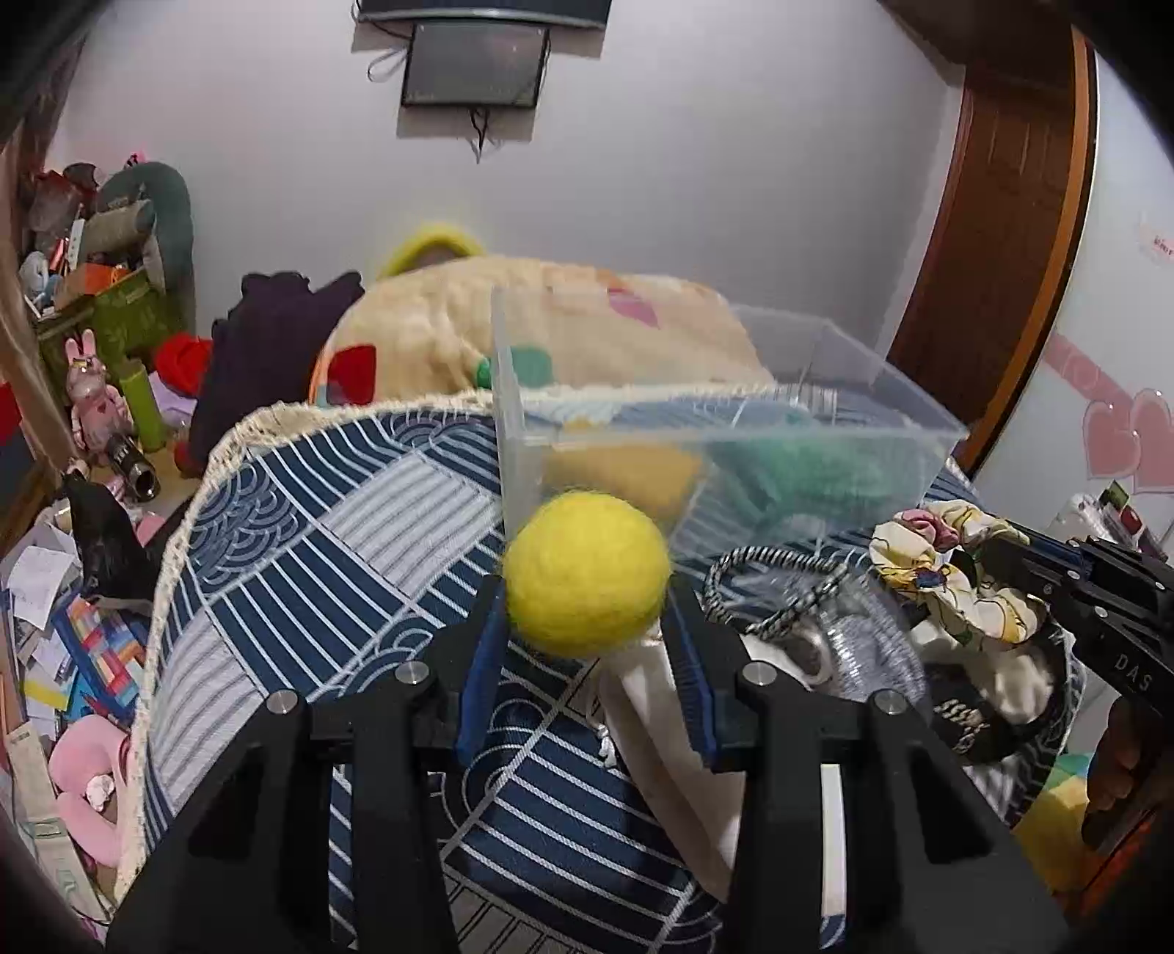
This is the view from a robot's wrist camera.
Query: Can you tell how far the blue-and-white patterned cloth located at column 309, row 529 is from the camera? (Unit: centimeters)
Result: About 19.2 centimeters
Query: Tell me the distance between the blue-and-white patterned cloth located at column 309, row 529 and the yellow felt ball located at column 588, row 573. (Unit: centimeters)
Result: About 16.3 centimeters
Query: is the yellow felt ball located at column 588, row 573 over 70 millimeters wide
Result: No
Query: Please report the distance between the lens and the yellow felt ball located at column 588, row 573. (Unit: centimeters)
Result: About 10.6 centimeters
